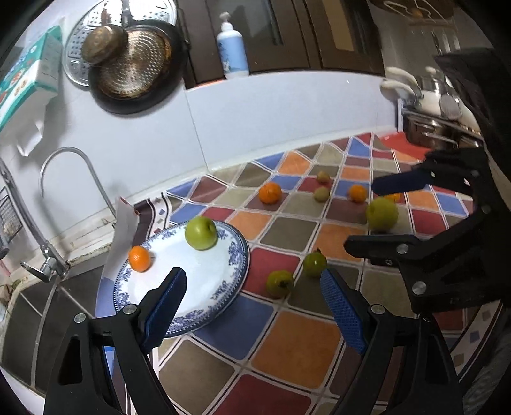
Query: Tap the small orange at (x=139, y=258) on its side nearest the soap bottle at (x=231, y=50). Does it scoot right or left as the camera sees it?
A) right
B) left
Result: B)
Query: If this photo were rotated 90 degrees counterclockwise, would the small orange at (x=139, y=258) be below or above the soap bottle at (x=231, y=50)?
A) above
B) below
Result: B)
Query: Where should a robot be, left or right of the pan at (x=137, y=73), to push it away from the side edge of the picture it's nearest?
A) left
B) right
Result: A)
